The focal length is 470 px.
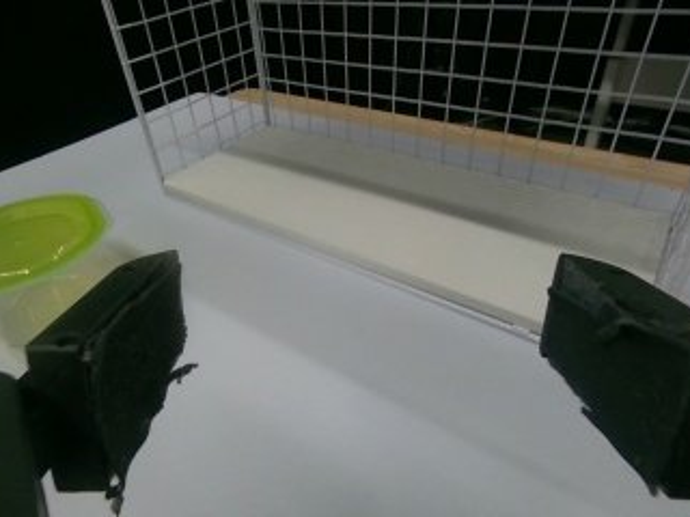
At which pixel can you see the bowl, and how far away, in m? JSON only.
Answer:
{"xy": [11, 242], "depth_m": 0.273}

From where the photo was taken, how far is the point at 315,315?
0.303 m

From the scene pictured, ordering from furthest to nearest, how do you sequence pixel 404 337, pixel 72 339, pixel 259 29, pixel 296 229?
pixel 259 29 > pixel 296 229 > pixel 404 337 > pixel 72 339

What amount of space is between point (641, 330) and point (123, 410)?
0.079 m

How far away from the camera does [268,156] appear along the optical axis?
0.465 meters

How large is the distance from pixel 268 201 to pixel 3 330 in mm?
214

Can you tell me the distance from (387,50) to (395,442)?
1.447 ft

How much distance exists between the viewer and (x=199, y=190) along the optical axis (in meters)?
0.417

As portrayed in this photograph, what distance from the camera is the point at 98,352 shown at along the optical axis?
0.207 feet

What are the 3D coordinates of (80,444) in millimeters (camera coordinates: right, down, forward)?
(-38, 27, 65)

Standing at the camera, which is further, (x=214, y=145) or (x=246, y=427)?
(x=214, y=145)

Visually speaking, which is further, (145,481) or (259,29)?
(259,29)

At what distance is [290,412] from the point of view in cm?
24.6

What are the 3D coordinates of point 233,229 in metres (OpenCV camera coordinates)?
(-0.093, -0.024, 0.388)

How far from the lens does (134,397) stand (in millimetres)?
73

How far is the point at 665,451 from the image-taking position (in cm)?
6.9

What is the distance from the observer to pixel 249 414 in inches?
9.68

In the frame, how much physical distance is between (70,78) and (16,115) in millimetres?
81
